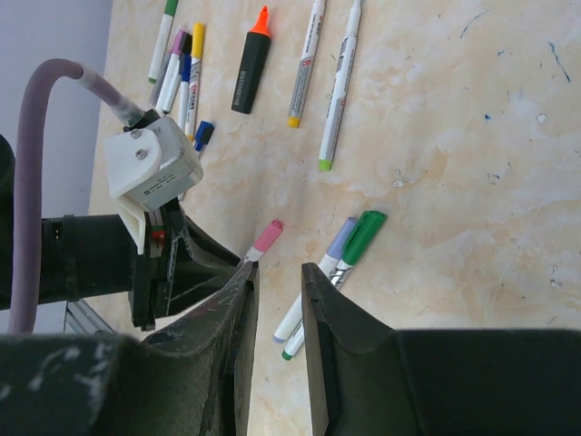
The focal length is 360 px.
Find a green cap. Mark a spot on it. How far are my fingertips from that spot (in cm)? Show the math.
Where the fingertips would meet: pixel (281, 269), depth ≈ 14.9 cm
Green cap: pixel (372, 220), depth ≈ 23.6 cm
Ahead = object depth - fingertip depth = 23.6 - 14.9 = 8.7 cm
Right of the fingertips ≈ 5.8 cm
Down from the fingertips ≈ -2.1 cm
Straight-line distance = √(ahead² + right² + down²) = √(8.7² + 5.8² + (-2.1)²) = 10.7 cm
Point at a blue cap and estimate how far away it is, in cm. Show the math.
Position in the image: (336, 250)
Edges: (332, 257), (352, 217)
Size in the image = √((352 - 332)² + (257 - 217)²) = 45 px
Real size ≈ 3.3 cm
Depth = focal length · real size / size in the image = 360 · 3.3 / 45 = 26.4 cm
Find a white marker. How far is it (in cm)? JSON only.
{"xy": [349, 43], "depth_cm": 26.0}
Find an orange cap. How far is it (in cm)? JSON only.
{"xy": [260, 27], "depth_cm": 32.9}
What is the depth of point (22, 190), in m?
0.158
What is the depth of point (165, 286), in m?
0.256
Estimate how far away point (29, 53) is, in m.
0.650
